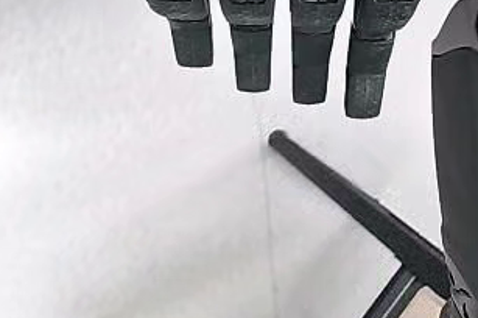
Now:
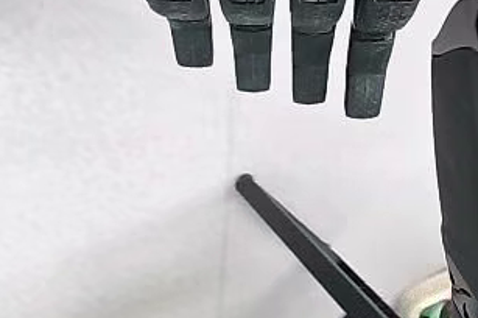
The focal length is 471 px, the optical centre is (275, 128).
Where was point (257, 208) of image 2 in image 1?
[296, 164]
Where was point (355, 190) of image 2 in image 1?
[402, 136]
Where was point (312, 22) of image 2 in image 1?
on the gripper
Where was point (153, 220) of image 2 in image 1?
[190, 182]
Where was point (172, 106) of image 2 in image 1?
hidden
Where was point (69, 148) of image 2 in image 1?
[93, 114]
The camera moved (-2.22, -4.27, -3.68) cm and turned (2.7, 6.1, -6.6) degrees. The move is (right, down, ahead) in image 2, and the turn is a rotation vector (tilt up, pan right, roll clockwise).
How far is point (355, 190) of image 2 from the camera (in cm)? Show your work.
Same point in image 1: (402, 136)
Lens distortion: small
Without the rotation = (402, 136) rotated by (-2.7, -6.1, 6.6) degrees = (347, 169)
Disparity in y = 169 - 190 = -21 px
Pixels from centre = 169 - 128 = 41 px
Depth = (focal length * move down - pixels from centre * move ahead) / disparity = (471 * (-4.27) - 41 * (-3.68)) / (-21) = (-2011.17 - (-150.88)) / (-21) = -1860.29 / (-21) = 88.6 cm
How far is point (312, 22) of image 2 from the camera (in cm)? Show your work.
Same point in image 1: it moves with the camera, so can't triangulate
Estimated depth ~ 14.4 cm
